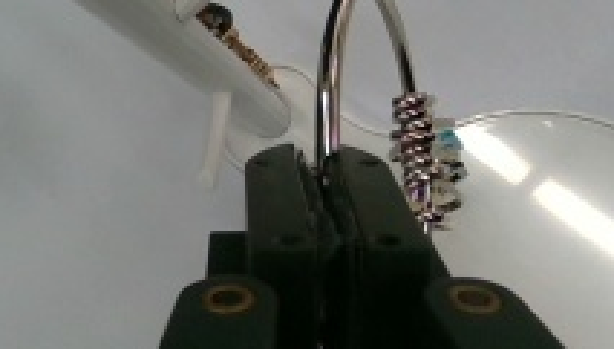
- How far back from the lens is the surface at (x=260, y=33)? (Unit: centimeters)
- approx. 33.5 cm
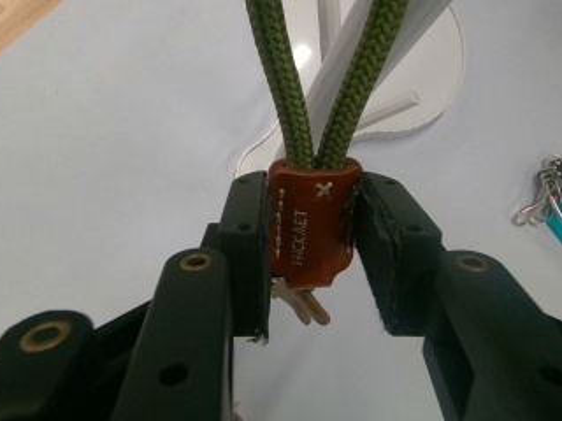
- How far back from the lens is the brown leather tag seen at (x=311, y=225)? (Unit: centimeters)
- approx. 11.0 cm
